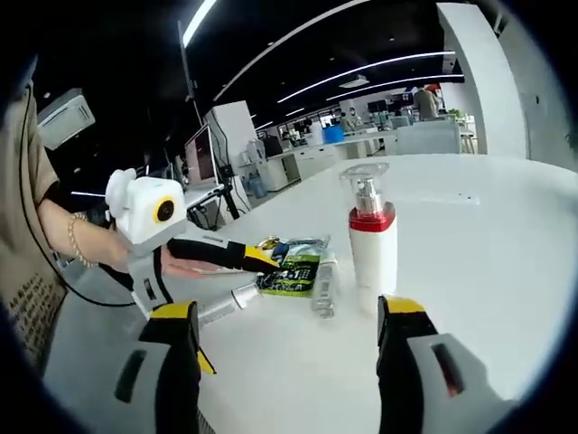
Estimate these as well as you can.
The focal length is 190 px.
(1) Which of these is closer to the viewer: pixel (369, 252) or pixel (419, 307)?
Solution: The closer one is pixel (419, 307).
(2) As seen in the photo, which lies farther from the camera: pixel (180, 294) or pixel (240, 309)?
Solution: Pixel (180, 294), I'd say.
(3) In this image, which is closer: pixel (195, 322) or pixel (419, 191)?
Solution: Pixel (195, 322) is nearer.
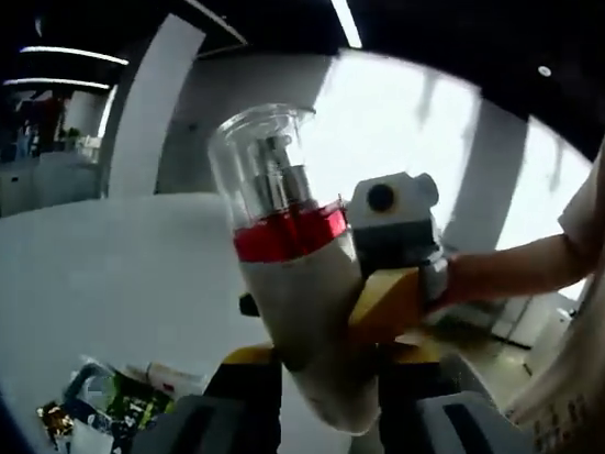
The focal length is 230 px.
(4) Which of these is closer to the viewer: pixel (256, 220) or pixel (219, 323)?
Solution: The closer one is pixel (256, 220).
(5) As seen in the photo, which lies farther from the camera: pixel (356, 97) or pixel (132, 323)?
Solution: Pixel (356, 97), I'd say.
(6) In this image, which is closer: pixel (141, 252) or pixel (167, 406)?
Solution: Pixel (167, 406) is nearer.
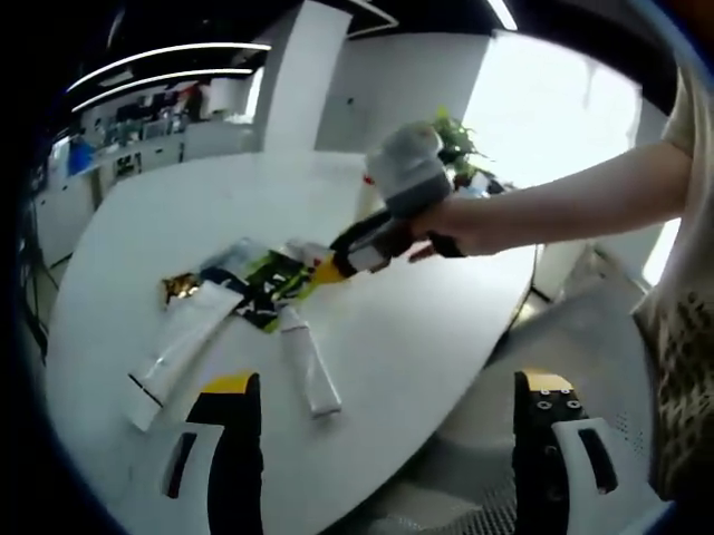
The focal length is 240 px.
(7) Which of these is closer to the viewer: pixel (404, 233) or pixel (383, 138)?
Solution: The closer one is pixel (404, 233).
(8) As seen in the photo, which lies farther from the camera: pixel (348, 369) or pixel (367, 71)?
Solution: Pixel (367, 71), I'd say.
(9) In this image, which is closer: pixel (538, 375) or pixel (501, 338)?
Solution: Pixel (538, 375) is nearer.
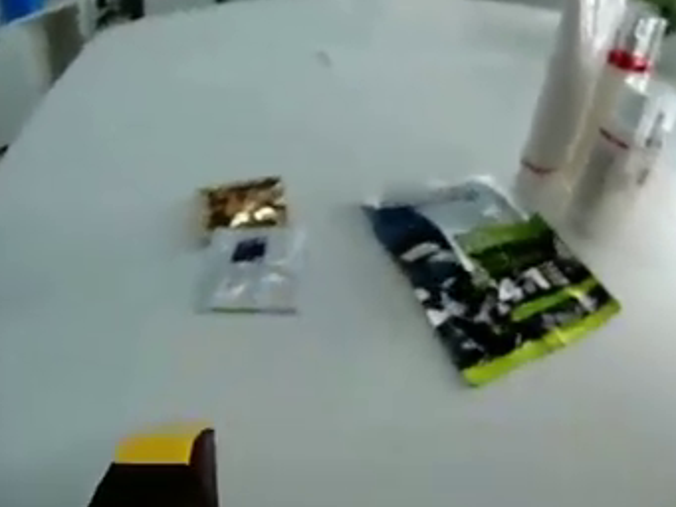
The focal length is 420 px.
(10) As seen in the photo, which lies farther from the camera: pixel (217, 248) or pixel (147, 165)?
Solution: Pixel (147, 165), I'd say.
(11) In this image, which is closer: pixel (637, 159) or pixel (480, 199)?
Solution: Pixel (637, 159) is nearer.
